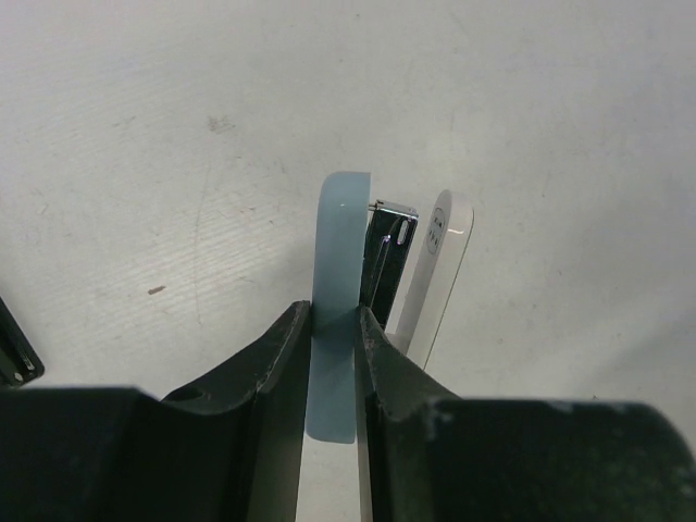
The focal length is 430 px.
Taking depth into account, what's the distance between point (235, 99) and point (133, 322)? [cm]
About 18 cm.
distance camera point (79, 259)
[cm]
About 30 cm.
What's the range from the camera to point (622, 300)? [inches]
About 15 in.
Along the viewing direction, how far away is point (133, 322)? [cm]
About 30 cm.
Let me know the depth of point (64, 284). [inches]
About 12 in.
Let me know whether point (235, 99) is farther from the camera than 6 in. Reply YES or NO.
YES.
